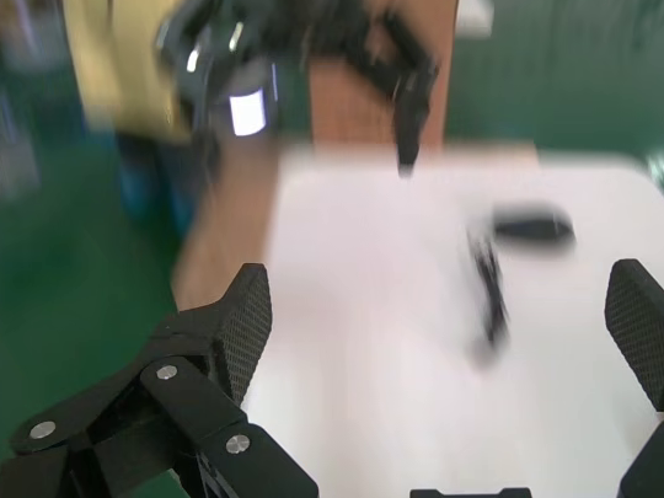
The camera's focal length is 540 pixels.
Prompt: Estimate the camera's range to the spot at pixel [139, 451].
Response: 10.3 cm

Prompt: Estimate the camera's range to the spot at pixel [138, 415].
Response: 10.3 cm

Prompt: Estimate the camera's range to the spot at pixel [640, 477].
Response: 6.8 cm

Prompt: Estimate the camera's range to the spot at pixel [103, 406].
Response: 9.9 cm

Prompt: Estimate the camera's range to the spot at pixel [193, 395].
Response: 9.7 cm

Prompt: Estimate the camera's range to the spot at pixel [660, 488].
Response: 6.6 cm

